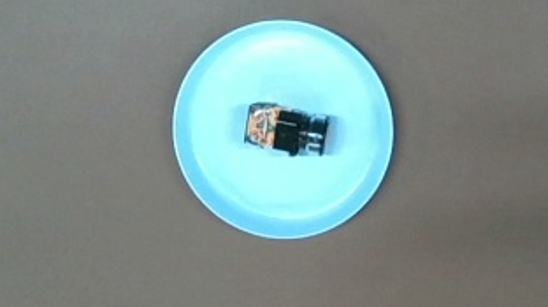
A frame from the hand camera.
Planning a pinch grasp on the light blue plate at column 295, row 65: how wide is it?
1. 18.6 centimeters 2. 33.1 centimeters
1
